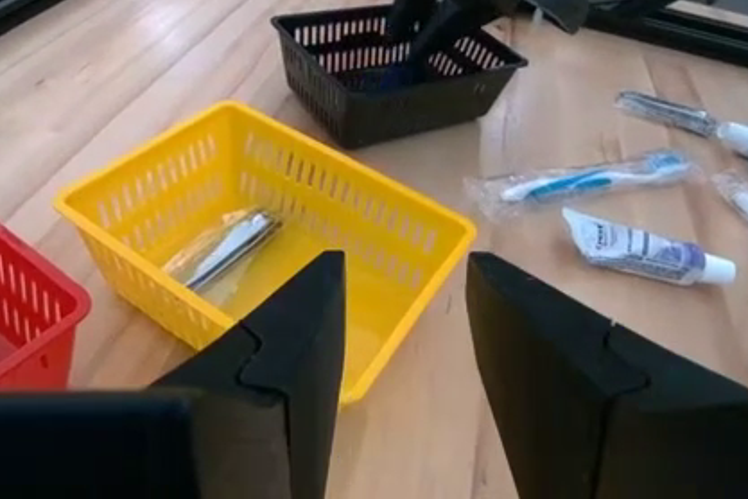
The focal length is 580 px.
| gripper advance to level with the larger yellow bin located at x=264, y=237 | 18cm |
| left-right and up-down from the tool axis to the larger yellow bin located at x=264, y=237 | left: 6cm / down: 8cm |
